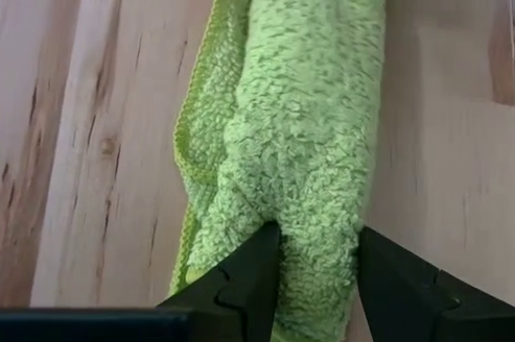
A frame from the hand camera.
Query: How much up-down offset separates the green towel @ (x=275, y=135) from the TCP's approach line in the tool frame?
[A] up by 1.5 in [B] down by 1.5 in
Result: [A] up by 1.5 in
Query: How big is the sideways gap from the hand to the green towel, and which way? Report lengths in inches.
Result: left by 0.6 in
